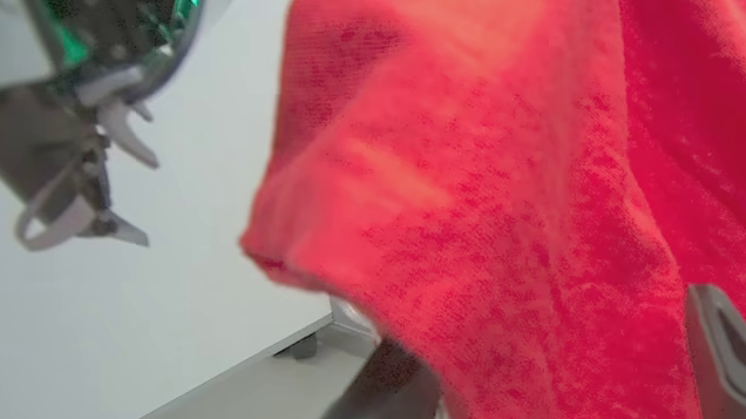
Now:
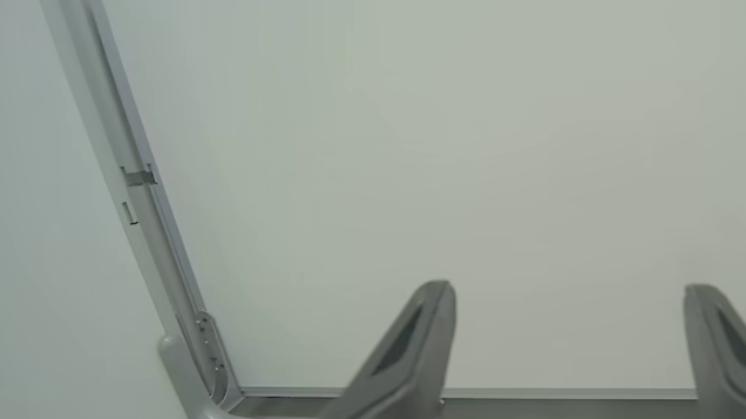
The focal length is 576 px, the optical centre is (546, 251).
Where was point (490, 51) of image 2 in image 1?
hidden
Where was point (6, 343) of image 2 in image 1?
[196, 198]
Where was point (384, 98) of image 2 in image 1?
hidden
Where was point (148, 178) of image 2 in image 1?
hidden
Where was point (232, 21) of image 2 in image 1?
out of view
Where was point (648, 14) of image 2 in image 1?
out of view
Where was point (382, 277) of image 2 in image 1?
hidden
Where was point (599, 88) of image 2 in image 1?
out of view
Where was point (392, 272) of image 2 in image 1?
hidden
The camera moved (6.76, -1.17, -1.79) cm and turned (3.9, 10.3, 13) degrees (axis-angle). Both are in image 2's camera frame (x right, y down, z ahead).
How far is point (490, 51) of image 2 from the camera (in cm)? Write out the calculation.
Same point in image 1: hidden, so can't triangulate
Estimated depth ≈ 76.8 cm
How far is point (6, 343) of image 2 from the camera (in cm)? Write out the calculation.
Same point in image 1: (196, 198)
Lens distortion: too large to triangulate
Estimated depth ≈ 68.7 cm
